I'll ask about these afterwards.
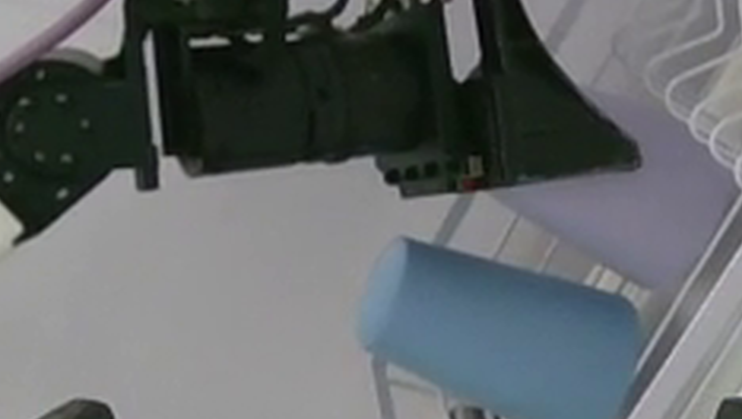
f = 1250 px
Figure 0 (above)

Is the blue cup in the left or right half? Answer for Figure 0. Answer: right
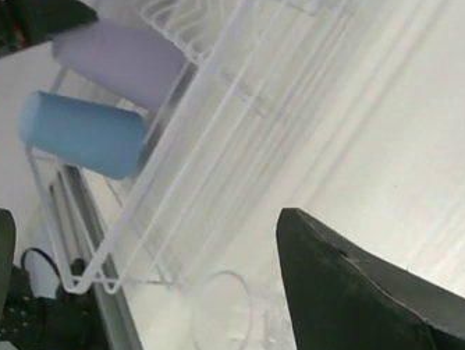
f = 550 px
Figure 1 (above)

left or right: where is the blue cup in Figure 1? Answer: left
